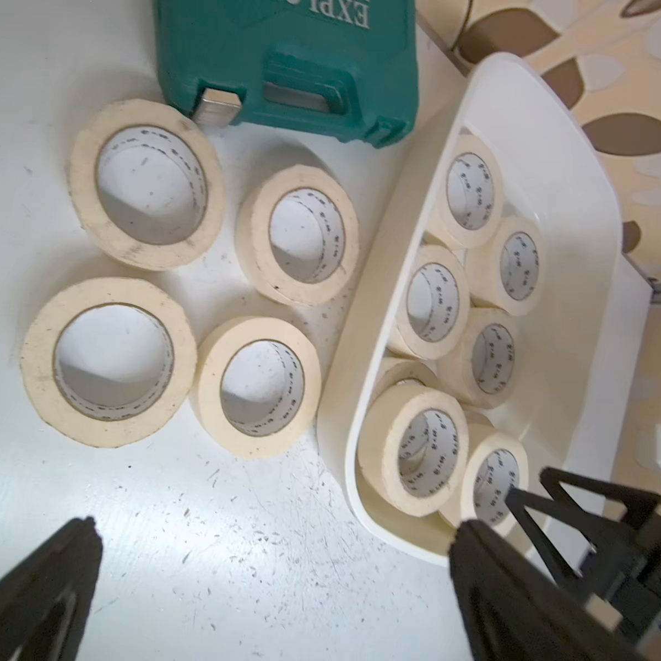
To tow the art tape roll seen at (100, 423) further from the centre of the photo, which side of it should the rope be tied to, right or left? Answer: left
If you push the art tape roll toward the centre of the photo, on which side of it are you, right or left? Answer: left
